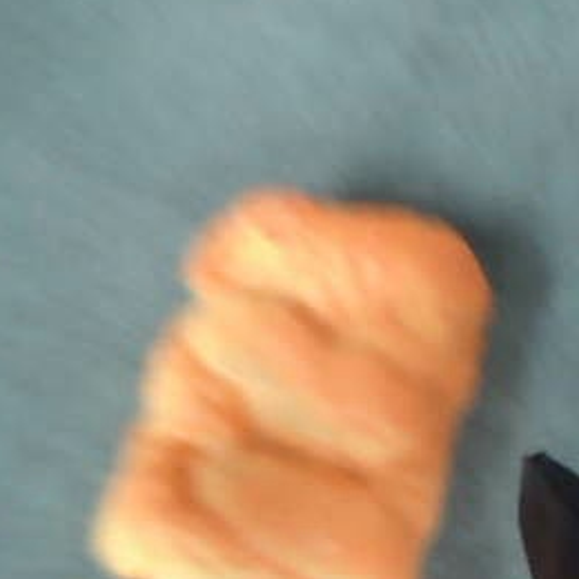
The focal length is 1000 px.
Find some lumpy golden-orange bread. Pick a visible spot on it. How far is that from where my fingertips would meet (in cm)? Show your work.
Where the fingertips would meet: pixel (215, 491), depth: about 12.3 cm
Lumpy golden-orange bread: pixel (266, 526), depth: about 16.7 cm
Forward = object depth - fingertip depth = 16.7 - 12.3 = 4.4 cm
Right of the fingertips: about 0.9 cm
Down from the fingertips: about 1.6 cm
Total distance = sqrt(forward^2 + right^2 + down^2) = sqrt(4.4^2 + 0.9^2 + 1.6^2) = 4.8 cm
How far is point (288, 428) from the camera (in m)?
0.176
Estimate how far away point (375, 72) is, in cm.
22.0
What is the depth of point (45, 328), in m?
0.224
